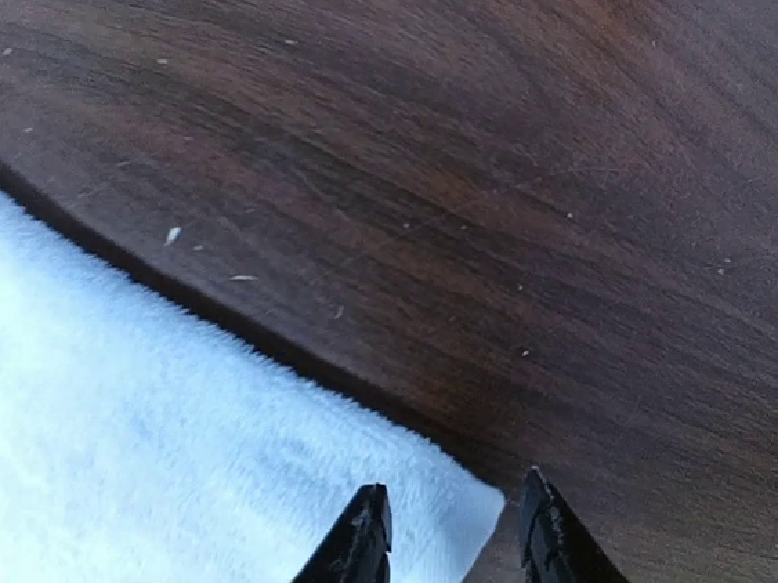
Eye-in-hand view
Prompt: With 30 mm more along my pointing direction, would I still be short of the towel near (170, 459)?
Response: No.

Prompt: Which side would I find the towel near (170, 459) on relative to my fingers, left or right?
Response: Left, judging by the image.

